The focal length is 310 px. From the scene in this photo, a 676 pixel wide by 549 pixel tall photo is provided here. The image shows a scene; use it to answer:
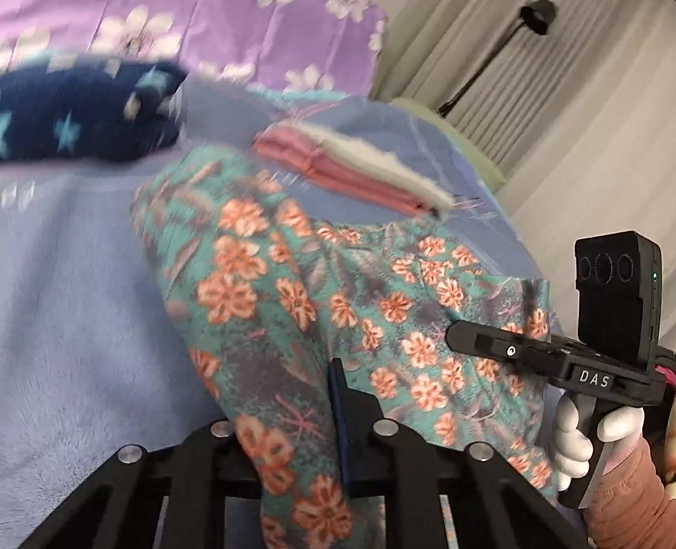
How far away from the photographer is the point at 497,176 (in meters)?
0.919

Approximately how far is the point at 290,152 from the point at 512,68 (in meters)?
1.141

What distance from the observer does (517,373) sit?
0.147 metres

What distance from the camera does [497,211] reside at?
781 mm

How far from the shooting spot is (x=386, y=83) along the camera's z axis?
1.302m

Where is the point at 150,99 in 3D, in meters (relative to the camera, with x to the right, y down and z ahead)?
(-0.163, -0.161, 0.213)

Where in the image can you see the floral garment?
[310,289]

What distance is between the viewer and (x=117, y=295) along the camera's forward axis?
0.130 metres

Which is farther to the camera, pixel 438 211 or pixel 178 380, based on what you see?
pixel 438 211

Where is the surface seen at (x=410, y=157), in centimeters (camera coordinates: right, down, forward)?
(17.1, -27.0, 68.3)

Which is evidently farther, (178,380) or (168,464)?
(178,380)

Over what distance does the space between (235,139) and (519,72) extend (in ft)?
3.708

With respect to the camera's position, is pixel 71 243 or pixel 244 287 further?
pixel 71 243

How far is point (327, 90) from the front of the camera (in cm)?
96.1

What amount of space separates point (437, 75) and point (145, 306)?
4.740 ft

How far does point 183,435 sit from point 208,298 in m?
0.070

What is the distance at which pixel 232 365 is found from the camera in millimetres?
78

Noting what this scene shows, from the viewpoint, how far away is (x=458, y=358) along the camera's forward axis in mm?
146
